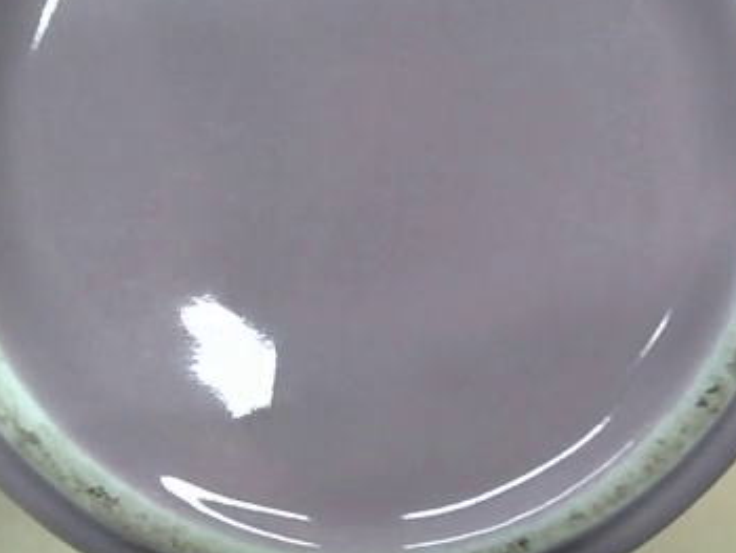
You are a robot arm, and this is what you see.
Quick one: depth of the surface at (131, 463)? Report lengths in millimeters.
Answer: 74mm, roughly.
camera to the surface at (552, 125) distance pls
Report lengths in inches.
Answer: The surface at (552, 125) sits about 3.0in away.
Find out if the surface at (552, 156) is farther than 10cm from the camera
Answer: no
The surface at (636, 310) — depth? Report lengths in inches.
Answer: The camera is 2.9in from the surface at (636, 310).
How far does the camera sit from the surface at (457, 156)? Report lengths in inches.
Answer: 3.1in.
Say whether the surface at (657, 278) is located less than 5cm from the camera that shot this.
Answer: no
